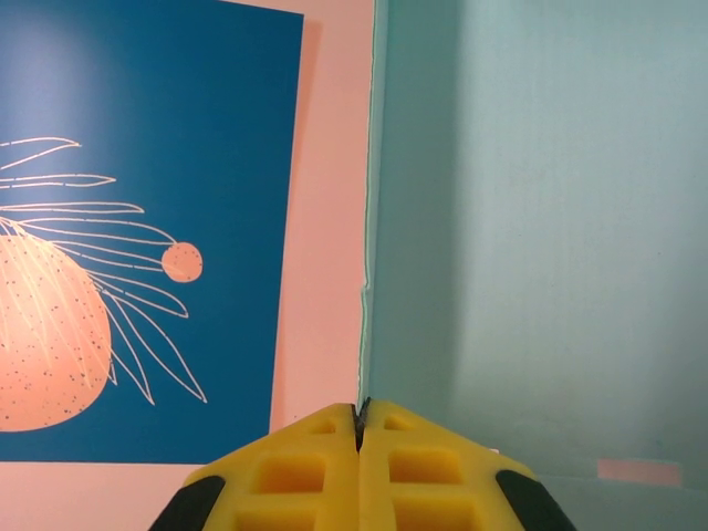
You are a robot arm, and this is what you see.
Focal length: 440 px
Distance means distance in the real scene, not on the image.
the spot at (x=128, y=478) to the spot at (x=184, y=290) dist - 18.5 centimeters
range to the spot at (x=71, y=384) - 38.7 centimeters
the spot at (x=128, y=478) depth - 40.1 centimeters
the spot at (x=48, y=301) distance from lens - 37.8 centimeters
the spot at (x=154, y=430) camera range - 40.1 centimeters
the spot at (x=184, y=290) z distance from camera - 39.4 centimeters
